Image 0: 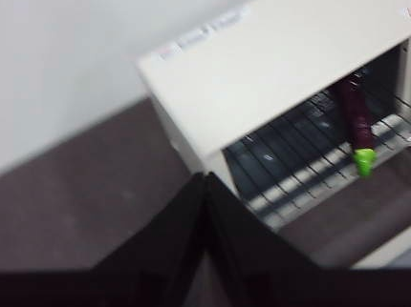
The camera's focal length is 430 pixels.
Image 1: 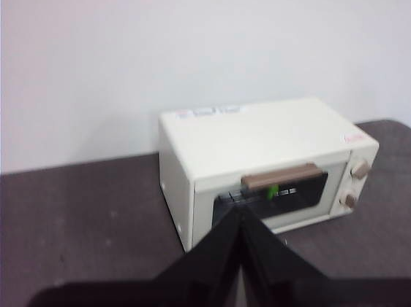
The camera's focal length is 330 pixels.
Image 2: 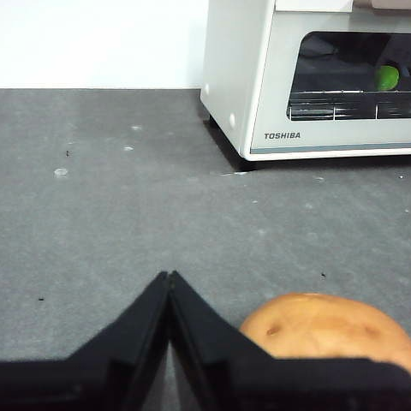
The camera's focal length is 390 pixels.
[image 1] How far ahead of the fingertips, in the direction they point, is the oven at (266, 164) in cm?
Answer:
37.2
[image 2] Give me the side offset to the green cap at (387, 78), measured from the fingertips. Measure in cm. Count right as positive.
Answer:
22.3
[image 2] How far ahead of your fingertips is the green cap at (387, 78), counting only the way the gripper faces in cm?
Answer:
31.6
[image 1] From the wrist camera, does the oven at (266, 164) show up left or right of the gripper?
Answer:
right
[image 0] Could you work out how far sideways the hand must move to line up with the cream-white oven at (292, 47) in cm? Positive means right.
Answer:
10.7
